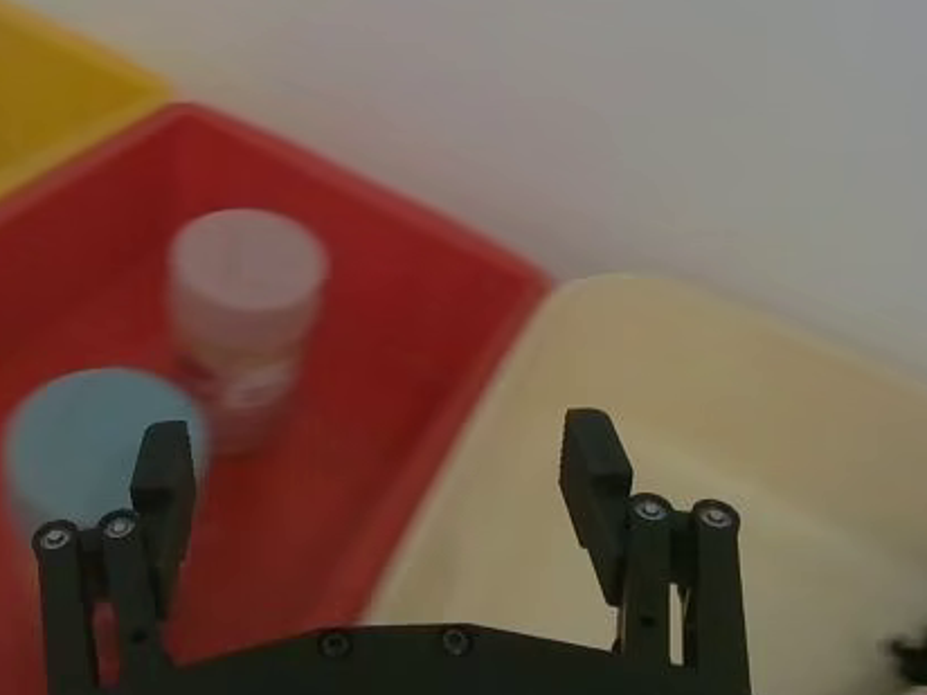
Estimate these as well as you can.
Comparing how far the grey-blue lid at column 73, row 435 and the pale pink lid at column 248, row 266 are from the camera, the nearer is the grey-blue lid.
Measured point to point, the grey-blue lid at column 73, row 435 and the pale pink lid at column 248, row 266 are nine centimetres apart.
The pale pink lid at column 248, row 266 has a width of five centimetres.
